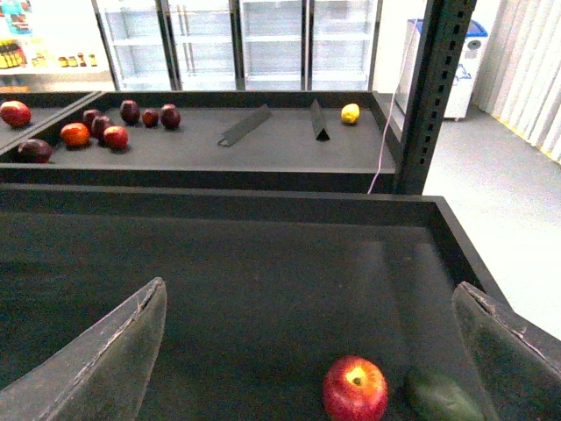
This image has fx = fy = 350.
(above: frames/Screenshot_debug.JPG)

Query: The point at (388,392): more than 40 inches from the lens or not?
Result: no
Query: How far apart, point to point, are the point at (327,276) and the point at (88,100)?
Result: 53 inches
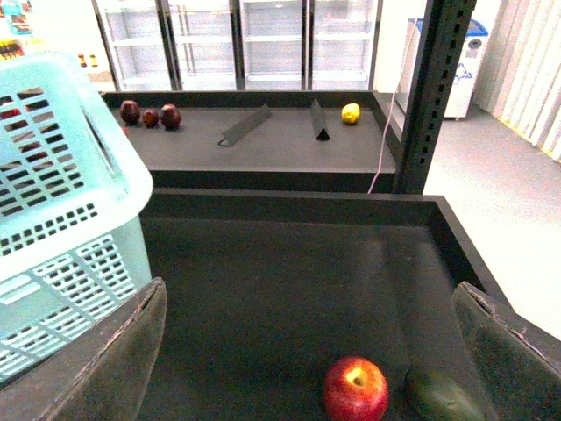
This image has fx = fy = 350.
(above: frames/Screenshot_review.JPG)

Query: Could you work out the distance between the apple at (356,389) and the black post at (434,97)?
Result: 22 inches
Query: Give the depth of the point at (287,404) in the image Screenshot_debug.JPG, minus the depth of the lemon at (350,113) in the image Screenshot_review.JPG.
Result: -34 inches
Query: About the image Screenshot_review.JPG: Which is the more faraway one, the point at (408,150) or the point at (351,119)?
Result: the point at (351,119)
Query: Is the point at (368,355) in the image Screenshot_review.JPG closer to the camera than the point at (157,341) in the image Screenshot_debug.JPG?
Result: no
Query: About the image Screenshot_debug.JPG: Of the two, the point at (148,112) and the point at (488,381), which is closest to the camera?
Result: the point at (488,381)
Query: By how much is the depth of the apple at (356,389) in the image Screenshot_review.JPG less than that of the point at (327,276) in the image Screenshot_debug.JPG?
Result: 10 inches
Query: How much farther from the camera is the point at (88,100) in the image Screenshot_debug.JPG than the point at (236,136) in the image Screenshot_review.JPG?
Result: 10 inches
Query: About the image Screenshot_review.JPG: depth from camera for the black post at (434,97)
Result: 27 inches
